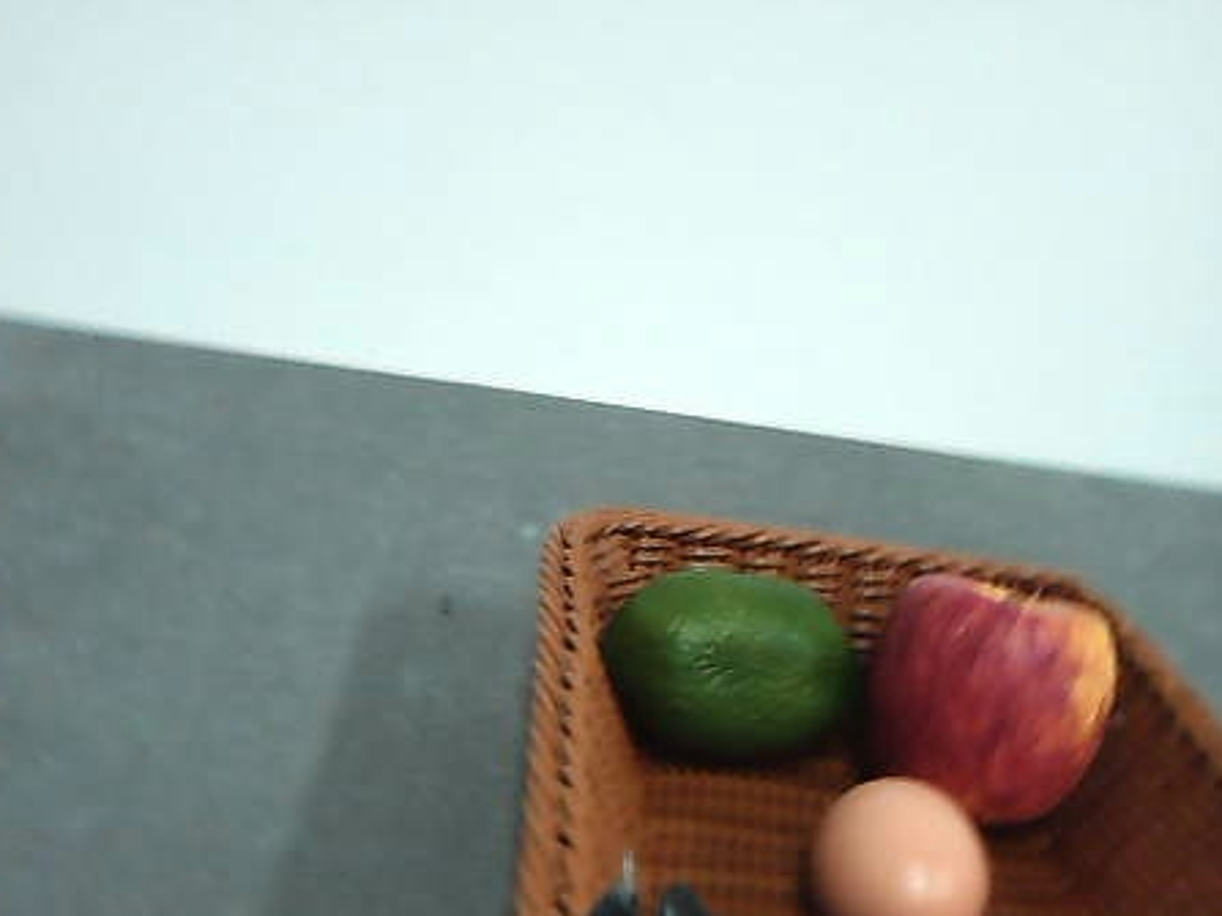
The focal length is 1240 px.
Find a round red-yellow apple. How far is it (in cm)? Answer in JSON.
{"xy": [990, 674], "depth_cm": 35.1}
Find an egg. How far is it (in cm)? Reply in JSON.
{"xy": [900, 857], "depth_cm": 30.3}
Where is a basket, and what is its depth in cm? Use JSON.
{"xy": [1174, 835], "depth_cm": 34.4}
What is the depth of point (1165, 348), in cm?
75.0
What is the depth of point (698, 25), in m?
0.651
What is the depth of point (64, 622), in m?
0.424
